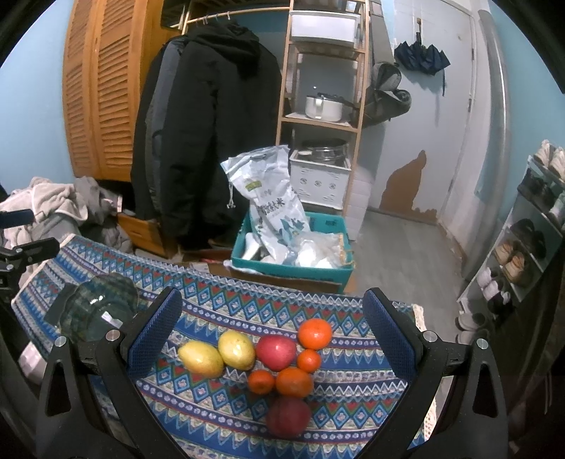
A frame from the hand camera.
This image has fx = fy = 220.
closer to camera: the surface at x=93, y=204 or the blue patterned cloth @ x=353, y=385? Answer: The blue patterned cloth @ x=353, y=385.
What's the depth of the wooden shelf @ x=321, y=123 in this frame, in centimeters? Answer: Approximately 69.4 centimeters.
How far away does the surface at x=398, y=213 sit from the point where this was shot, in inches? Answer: Approximately 61.5 inches.
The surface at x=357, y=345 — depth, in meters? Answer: Approximately 0.384 meters.
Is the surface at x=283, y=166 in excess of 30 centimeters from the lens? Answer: Yes.
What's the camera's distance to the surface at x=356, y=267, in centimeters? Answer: Approximately 111.0 centimeters.
